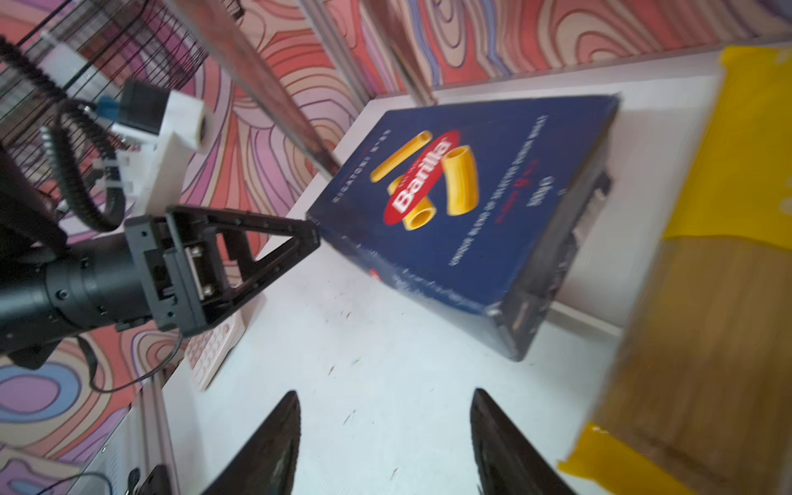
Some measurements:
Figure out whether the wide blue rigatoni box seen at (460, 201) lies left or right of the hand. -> Right
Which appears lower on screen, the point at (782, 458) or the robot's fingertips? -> The point at (782, 458)
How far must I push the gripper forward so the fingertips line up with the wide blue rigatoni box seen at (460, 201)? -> 10.5cm
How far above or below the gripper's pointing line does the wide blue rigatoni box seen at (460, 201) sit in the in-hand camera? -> Up by 3.2cm
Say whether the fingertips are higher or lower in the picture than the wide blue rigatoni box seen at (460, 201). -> Lower
